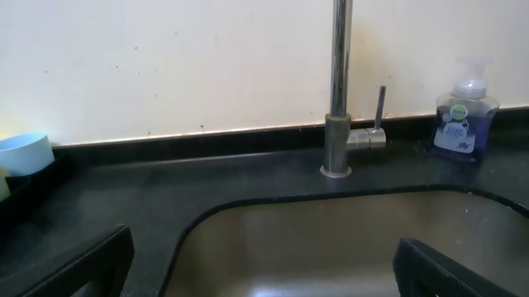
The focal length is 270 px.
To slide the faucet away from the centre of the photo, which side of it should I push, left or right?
left
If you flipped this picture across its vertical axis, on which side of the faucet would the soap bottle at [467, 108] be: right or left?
left
